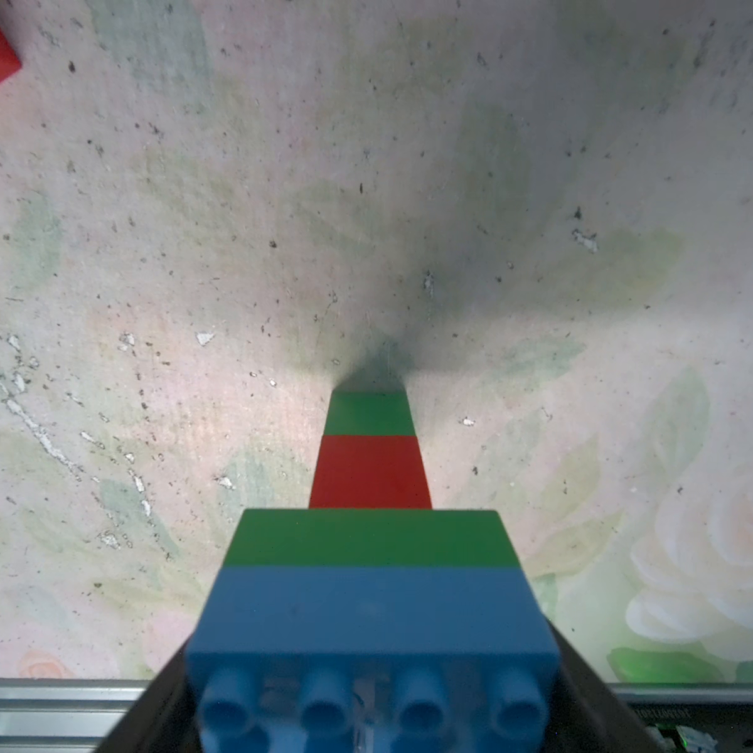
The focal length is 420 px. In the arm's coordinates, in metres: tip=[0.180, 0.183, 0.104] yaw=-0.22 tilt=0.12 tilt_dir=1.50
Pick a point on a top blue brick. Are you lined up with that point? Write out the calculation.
Top blue brick: at (371, 613)
Spot straight below the gripper: (367, 434)
Error right in the picture ≈ 0.002 m
Error up in the picture ≈ 0.024 m (measured parallel to the ground, though from here the point appears below the landing spot)
Picture right, in the arm's axes = (cos(yaw), sin(yaw)) = (cos(-0.22), sin(-0.22)) = (0.976, -0.218)
Picture up, in the arm's axes = (-sin(yaw), cos(yaw)) = (0.218, 0.976)
Move = error right · picture right + error up · picture up = 0.002 · (0.976, -0.218) + 0.024 · (0.218, 0.976) = (0.007, 0.023) m
Target = tip + move = (0.180, 0.183) + (0.007, 0.023) = (0.187, 0.206) m
Length of the move = √(0.007² + 0.023²) = 0.024 m
Lined up (within 0.02 m)? 0.024 ≥ 0.02, so no
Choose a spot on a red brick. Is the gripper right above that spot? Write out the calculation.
Red brick: at (371, 472)
Spot straight below the gripper: (367, 434)
Error right in the picture ≈ 0.002 m
Error up in the picture ≈ 0.017 m (measured parallel to the ground, though from here the point appears below the landing spot)
Picture right, in the arm's axes = (cos(yaw), sin(yaw)) = (cos(-0.22), sin(-0.22)) = (0.976, -0.218)
Picture up, in the arm's axes = (-sin(yaw), cos(yaw)) = (0.218, 0.976)
Move = error right · picture right + error up · picture up = 0.002 · (0.976, -0.218) + 0.017 · (0.218, 0.976) = (0.006, 0.016) m
Target = tip + move = (0.180, 0.183) + (0.006, 0.016) = (0.186, 0.199) m
Length of the move = √(0.006² + 0.016²) = 0.017 m
Lined up (within 0.02 m)? 0.017 < 0.02, so yes
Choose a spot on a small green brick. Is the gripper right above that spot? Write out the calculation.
Small green brick: at (369, 413)
Spot straight below the gripper: (367, 434)
Error right in the picture ≈ 0.001 m
Error up in the picture ≈ 0.019 m
Picture right, in the arm's axes = (cos(yaw), sin(yaw)) = (cos(-0.22), sin(-0.22)) = (0.976, -0.218)
Picture up, in the arm's axes = (-sin(yaw), cos(yaw)) = (0.218, 0.976)
Move = error right · picture right + error up · picture up = 0.001 · (0.976, -0.218) + 0.019 · (0.218, 0.976) = (0.005, 0.018) m
Target = tip + move = (0.180, 0.183) + (0.005, 0.018) = (0.185, 0.201) m
Length of the move = √(0.005² + 0.018²) = 0.019 m
Lined up (within 0.02 m)? 0.019 < 0.02, so yes
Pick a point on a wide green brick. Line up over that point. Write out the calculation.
Wide green brick: at (371, 538)
Spot straight below the gripper: (367, 434)
Error right in the picture ≈ 0.003 m
Error up in the picture ≈ 0.025 m (measured parallel to the ground, though from here the point appears below the landing spot)
Picture right, in the arm's axes = (cos(yaw), sin(yaw)) = (cos(-0.22), sin(-0.22)) = (0.976, -0.218)
Picture up, in the arm's axes = (-sin(yaw), cos(yaw)) = (0.218, 0.976)
Move = error right · picture right + error up · picture up = 0.003 · (0.976, -0.218) + 0.025 · (0.218, 0.976) = (0.008, 0.024) m
Target = tip + move = (0.180, 0.183) + (0.008, 0.024) = (0.188, 0.207) m
Length of the move = √(0.008² + 0.024²) = 0.025 m
Already lined up (within 0.02 m)? 0.025 ≥ 0.02, so no
